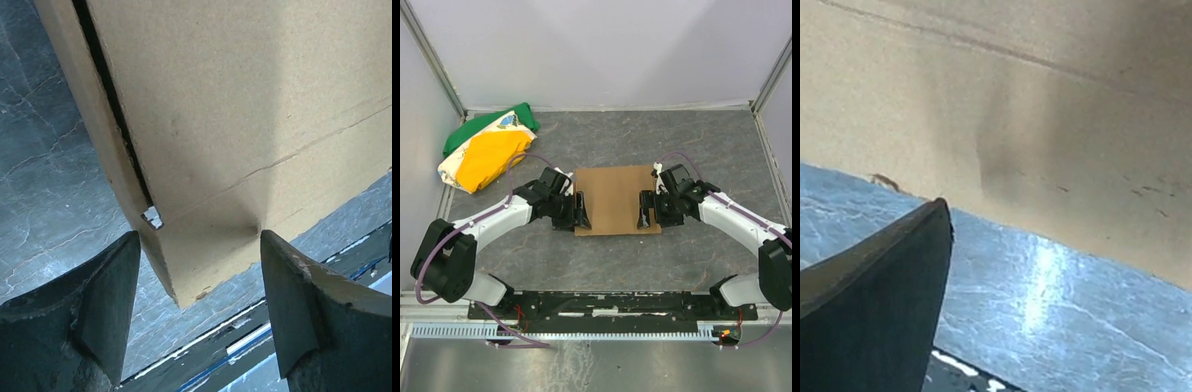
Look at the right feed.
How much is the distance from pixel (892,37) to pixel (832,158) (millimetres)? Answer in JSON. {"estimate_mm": 52}
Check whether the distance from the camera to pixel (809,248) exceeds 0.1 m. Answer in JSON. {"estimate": true}
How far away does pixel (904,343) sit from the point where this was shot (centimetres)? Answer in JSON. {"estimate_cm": 12.2}
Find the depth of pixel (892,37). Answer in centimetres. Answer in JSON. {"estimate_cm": 14.1}
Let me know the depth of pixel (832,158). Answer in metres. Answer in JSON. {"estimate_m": 0.180}
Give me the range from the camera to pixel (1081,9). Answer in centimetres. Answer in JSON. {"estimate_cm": 11.4}
